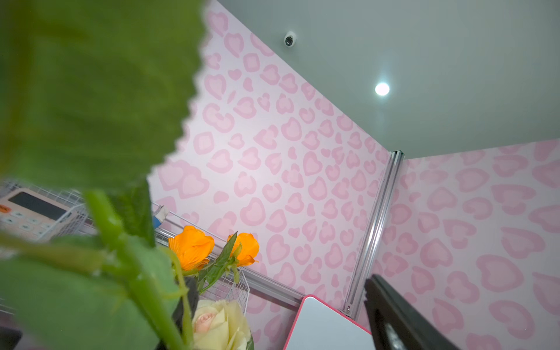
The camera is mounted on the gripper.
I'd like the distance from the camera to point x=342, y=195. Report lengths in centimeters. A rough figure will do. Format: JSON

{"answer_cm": 67}

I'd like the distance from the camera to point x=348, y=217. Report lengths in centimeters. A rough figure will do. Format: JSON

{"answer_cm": 67}

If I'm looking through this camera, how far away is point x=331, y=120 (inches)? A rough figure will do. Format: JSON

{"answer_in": 26}

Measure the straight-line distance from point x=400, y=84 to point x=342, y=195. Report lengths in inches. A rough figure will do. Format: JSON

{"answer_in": 13}

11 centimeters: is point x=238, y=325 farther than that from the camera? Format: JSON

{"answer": true}

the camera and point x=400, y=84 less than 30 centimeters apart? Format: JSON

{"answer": false}

